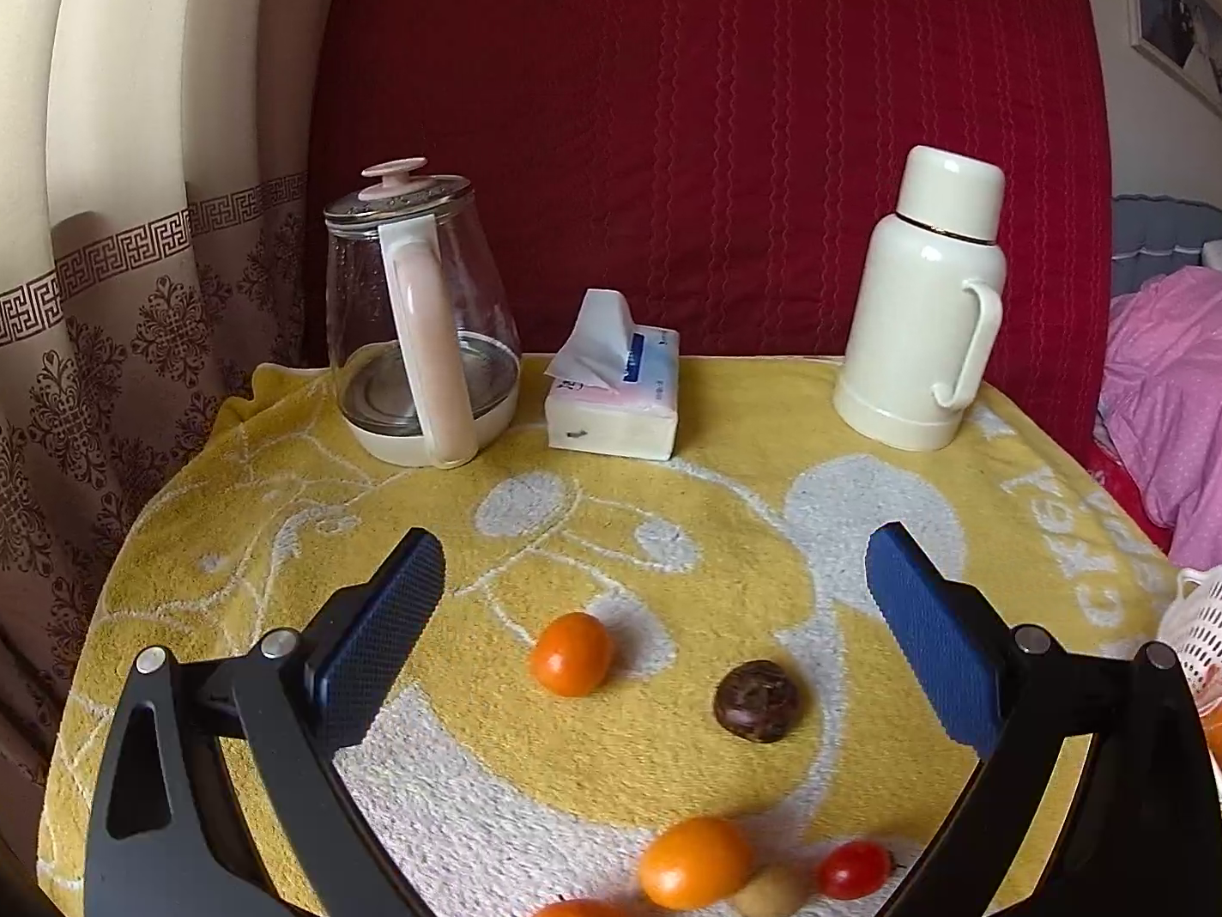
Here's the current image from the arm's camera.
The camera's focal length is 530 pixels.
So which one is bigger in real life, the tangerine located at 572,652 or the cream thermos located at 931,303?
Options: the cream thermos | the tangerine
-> the cream thermos
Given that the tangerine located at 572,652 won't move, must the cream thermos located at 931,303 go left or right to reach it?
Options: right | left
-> left
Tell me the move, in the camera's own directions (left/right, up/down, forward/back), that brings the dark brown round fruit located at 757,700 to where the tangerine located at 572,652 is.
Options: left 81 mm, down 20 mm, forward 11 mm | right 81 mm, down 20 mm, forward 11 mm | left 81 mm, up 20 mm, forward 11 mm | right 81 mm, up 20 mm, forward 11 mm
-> left 81 mm, up 20 mm, forward 11 mm
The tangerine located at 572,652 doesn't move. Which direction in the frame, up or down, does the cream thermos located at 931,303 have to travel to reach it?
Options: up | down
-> down
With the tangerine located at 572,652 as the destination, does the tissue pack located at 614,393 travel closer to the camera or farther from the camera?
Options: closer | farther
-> closer
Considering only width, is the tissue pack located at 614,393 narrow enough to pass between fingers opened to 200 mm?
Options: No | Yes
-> Yes
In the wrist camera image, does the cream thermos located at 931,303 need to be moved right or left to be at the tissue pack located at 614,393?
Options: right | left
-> left
